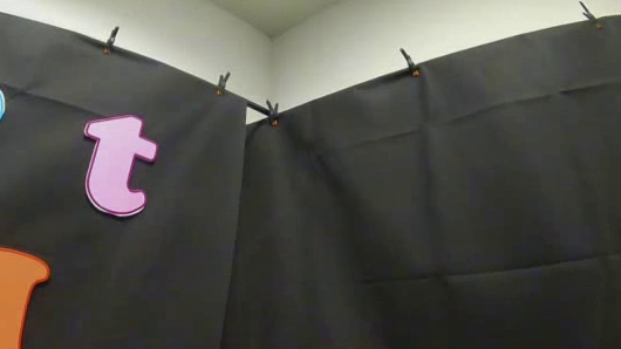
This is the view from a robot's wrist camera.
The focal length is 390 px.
Depth of the surface at (477, 289) from the viewer (mm)? Leave out the unit. 634
Is the surface at (224, 230) nearer the camera than the surface at (200, 8) is? Answer yes or no. Yes
Which is at less depth: the surface at (154, 279) or the surface at (164, 64)? surface at (154, 279)
How far are the surface at (200, 8) and the surface at (164, 64) from each other (mm)? Leave out the unit. 1691
The surface at (12, 322): more than 820 mm from the lens or not? Answer yes or no. No
Give me the range from the camera to the surface at (243, 19). (Unit: mm) Leave out the unit. 2659
The surface at (154, 279) from the surface at (224, 230), distance (mm)? Leave out the unit. 228
